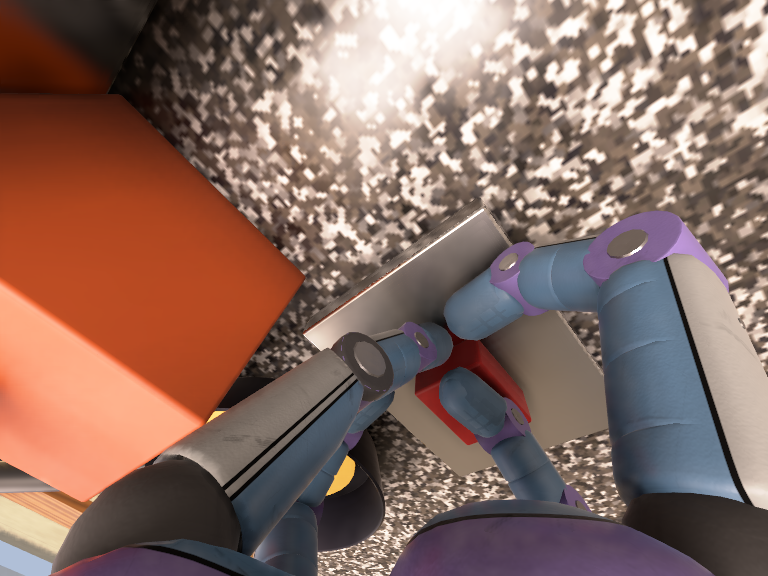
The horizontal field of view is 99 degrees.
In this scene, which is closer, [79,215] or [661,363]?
[661,363]

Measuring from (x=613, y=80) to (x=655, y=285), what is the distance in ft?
0.346

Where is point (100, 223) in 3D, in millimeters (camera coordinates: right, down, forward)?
(-96, -22, 110)

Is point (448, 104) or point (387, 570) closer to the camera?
point (448, 104)

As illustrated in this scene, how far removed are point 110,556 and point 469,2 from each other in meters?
0.171

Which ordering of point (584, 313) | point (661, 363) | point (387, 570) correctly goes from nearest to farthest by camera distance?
point (661, 363) → point (584, 313) → point (387, 570)

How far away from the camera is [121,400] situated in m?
0.100

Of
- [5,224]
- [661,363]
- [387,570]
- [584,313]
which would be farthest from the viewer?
[387,570]

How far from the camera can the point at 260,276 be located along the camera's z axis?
0.157 meters

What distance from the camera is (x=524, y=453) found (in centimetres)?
14.1

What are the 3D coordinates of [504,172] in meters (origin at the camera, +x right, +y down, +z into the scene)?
(0.054, -0.052, 0.147)

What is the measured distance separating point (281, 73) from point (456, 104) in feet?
0.247

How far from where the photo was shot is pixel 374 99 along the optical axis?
13.9 cm

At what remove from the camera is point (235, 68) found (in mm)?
140

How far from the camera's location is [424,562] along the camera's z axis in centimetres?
2.8

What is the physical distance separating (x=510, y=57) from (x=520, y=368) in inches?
5.75

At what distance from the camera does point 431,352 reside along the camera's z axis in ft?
0.448

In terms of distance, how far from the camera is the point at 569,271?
9.1 centimetres

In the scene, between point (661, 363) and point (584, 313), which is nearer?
point (661, 363)

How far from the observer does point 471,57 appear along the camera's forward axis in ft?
0.419

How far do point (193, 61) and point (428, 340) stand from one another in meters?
0.157

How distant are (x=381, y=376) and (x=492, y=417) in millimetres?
73

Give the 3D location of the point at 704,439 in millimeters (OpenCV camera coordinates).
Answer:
(44, 21, 45)
